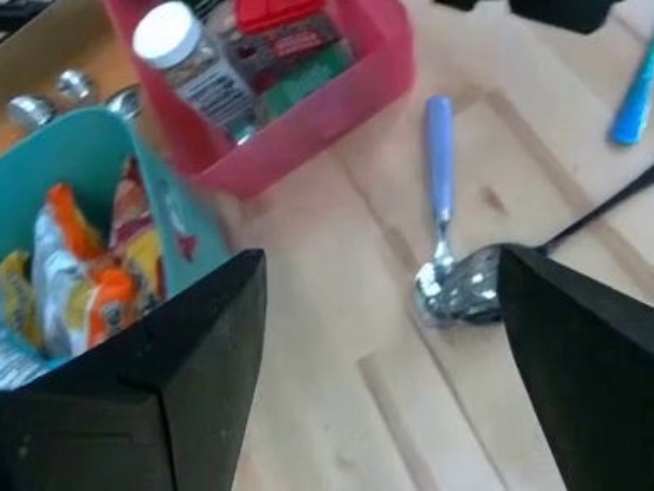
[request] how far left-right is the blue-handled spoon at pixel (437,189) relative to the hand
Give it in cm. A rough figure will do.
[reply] right: 5 cm
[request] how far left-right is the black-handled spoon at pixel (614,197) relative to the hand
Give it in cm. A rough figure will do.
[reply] right: 15 cm
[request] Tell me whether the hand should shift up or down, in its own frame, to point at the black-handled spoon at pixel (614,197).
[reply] down
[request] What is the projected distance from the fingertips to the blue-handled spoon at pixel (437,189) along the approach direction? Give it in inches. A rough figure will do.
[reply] ~10 in
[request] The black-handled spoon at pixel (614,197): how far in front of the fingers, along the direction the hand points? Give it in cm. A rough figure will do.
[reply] ~21 cm
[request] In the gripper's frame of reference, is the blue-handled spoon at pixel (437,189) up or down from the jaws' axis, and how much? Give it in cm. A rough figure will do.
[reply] down: 7 cm
